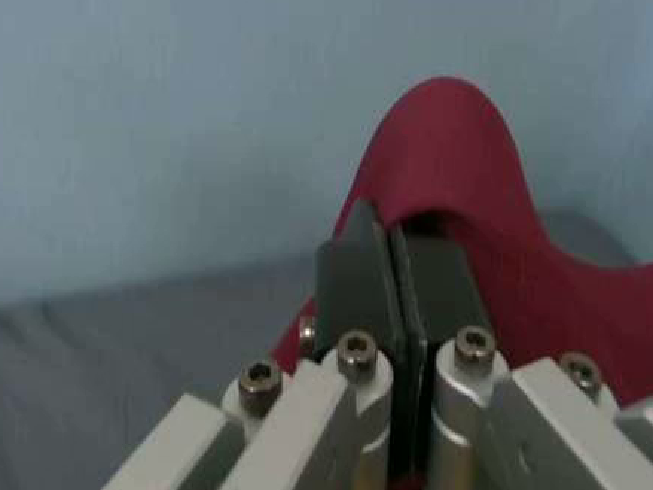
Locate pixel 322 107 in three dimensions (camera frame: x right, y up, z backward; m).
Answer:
(-0.005, 0.121, -0.567)

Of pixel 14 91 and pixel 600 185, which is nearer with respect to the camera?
pixel 14 91

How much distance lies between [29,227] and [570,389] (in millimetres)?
613

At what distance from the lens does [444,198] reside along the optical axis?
4.99 inches

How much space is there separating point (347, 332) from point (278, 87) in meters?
0.466

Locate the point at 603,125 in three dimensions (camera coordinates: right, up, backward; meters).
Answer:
(0.410, 0.132, -0.701)

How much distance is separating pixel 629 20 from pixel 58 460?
0.763 metres

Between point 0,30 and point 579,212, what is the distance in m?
0.805

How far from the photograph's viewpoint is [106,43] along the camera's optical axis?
466 millimetres

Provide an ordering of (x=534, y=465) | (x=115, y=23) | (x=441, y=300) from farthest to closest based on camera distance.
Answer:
(x=115, y=23) > (x=441, y=300) > (x=534, y=465)

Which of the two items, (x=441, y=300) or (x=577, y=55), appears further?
(x=577, y=55)

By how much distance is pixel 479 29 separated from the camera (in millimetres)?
563

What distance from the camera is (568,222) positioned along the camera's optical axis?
76.4 cm

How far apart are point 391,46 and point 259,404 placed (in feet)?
1.649

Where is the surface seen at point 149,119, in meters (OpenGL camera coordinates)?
(-0.192, 0.102, -0.521)

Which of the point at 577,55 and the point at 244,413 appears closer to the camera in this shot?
the point at 244,413

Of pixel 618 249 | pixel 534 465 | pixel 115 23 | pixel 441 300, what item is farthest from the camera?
pixel 618 249

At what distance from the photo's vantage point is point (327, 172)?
24.43 inches

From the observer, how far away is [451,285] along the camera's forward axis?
11.1 centimetres

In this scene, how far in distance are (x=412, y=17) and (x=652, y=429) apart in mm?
508

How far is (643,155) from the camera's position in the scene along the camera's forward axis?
2.283ft

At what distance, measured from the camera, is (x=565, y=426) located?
7.1 centimetres

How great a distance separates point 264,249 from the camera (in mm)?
665
